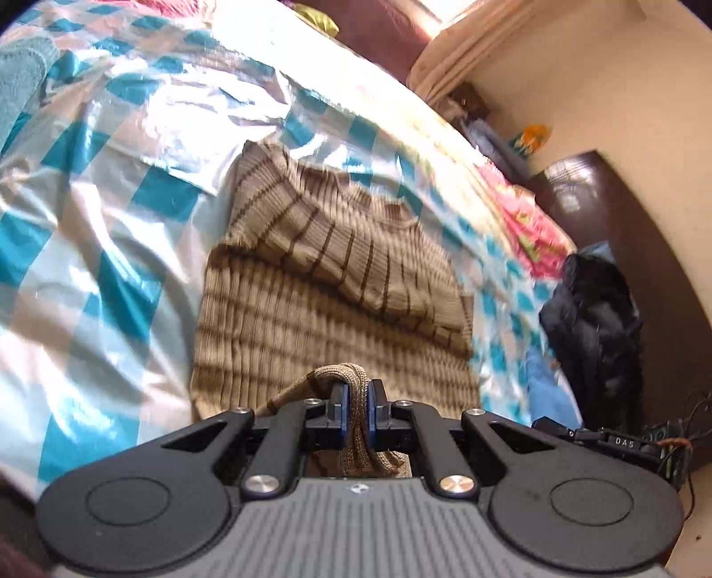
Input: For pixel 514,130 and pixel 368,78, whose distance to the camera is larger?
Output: Pixel 514,130.
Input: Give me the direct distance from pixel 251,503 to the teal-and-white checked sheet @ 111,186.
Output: 0.277 m.
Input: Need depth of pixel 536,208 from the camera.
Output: 1.144 m.
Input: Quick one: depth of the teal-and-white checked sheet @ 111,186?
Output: 0.206 m.
